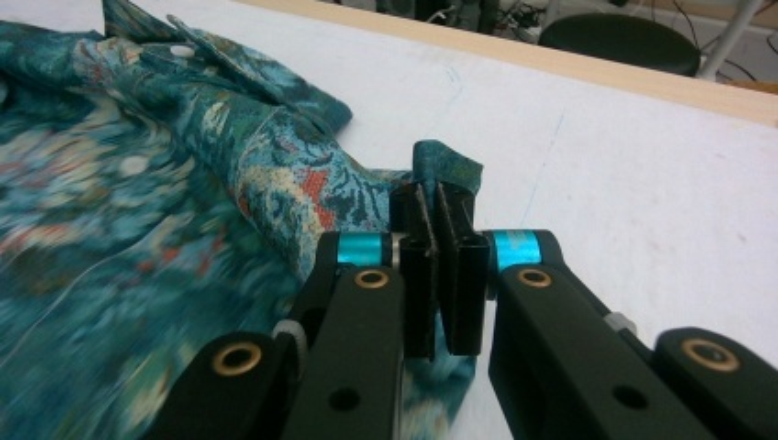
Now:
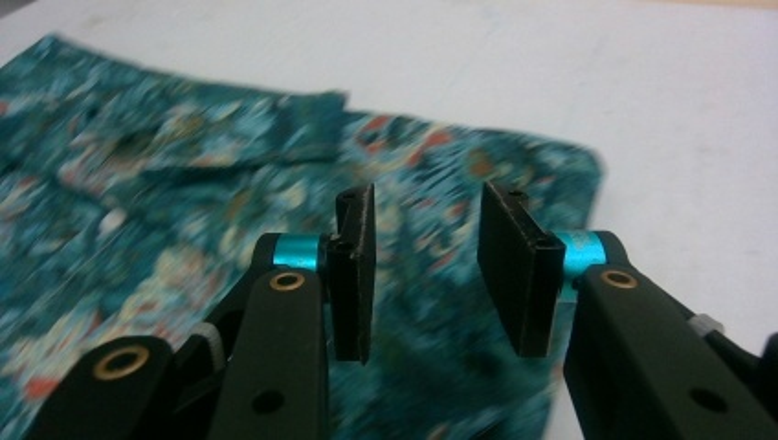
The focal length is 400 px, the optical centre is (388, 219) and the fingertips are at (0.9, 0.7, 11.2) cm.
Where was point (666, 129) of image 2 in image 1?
[621, 220]
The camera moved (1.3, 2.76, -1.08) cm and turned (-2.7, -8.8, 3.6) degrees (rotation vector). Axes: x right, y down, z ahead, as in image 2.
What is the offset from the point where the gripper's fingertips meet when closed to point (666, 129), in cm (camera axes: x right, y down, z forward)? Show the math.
In image 1: (621, 220)
Lens distortion: small
Corrected for the turn = (621, 220) rotated by (2.7, 8.8, -3.6) degrees = (712, 182)
Disparity in y = 182 - 129 = 53 px
Pixels from centre = 182 - 219 = -37 px
Depth = (focal length * move down - pixels from centre * move ahead) / disparity = (400 * 2.76 - (-37) * (-1.08)) / 53 = (1104 - 39.96) / 53 = 1064.04 / 53 = 20.1 cm
Right of the camera ≈ 14.2 cm
Down from the camera ≈ -4.6 cm
From the fingertips = (right, down, depth) - fingertips = (14.2, -4.6, 20.1) - (0.9, 0.7, 11.2) = (13.3, -5.3, 8.9) cm
Would the fingertips close on that exact spot? no
